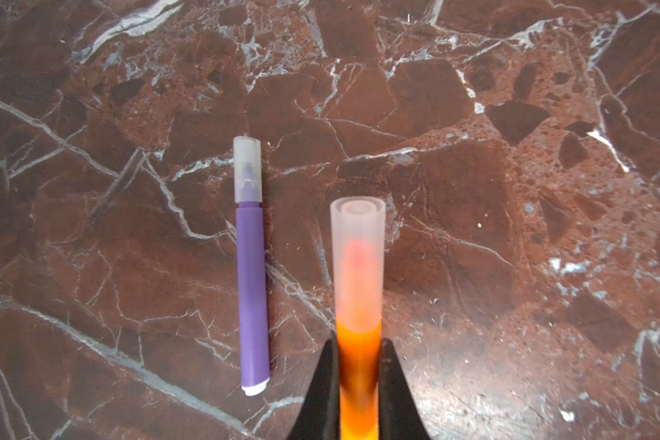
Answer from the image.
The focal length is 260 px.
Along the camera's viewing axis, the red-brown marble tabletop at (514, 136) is 0.14 m out.
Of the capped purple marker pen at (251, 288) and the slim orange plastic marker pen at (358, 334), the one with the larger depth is the capped purple marker pen.
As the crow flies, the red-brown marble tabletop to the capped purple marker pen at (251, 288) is 0.17 m.
